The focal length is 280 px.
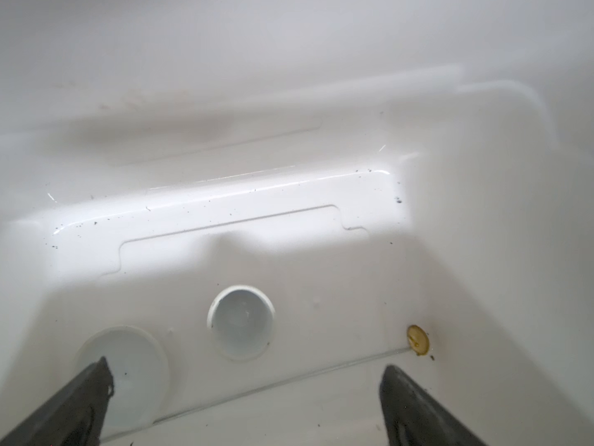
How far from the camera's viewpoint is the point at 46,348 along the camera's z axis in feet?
0.550

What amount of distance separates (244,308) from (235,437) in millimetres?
89

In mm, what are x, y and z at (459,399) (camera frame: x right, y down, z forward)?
(110, 115, 220)

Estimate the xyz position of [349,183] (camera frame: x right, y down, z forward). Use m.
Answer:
(0.038, -0.030, 0.231)

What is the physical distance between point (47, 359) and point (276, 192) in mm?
200

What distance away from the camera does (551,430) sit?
0.164 meters

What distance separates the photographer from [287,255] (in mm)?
216

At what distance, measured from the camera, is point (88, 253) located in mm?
181

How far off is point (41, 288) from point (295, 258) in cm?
18.8

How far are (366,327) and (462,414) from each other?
7.8 cm

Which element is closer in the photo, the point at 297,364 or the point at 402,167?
the point at 297,364

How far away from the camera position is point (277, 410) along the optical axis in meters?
0.209

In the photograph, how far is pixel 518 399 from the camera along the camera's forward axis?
179 millimetres

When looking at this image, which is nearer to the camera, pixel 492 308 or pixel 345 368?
pixel 492 308

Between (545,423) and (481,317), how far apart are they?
5.0 cm

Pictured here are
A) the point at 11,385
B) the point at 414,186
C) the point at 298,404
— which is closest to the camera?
the point at 11,385

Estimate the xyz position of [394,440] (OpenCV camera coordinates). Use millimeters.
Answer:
(29, 62, 93)

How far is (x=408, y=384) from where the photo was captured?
0.086 m

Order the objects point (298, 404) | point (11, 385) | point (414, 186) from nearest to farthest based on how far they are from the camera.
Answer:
point (11, 385), point (298, 404), point (414, 186)

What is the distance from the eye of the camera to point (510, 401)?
0.184 metres

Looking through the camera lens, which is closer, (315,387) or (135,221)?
(135,221)

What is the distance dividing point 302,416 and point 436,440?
16.6cm

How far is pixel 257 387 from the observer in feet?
0.677
